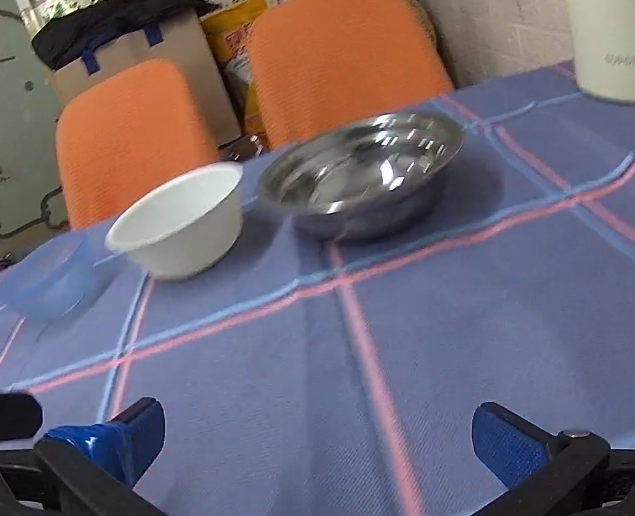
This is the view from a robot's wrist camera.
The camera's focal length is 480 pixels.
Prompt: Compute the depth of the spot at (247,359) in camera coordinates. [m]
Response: 0.250

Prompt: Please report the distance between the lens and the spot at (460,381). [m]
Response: 0.192

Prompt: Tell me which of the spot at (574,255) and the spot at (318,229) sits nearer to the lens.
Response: spot at (574,255)

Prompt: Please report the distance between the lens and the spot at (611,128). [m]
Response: 0.329

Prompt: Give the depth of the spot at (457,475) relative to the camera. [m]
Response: 0.156

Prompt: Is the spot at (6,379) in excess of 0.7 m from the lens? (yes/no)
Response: No.

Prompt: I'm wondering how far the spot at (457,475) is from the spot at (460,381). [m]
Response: 0.045

